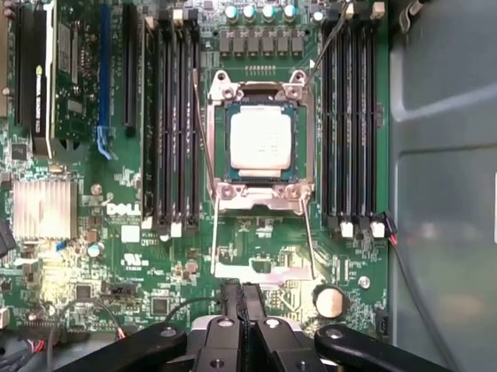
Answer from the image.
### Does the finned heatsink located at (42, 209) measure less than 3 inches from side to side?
Yep.

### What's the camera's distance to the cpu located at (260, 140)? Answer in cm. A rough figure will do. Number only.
24

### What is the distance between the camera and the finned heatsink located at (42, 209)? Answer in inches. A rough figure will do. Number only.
10

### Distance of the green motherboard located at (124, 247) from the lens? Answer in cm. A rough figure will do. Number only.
26

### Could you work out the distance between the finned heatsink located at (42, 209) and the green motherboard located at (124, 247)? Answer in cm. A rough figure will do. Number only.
7

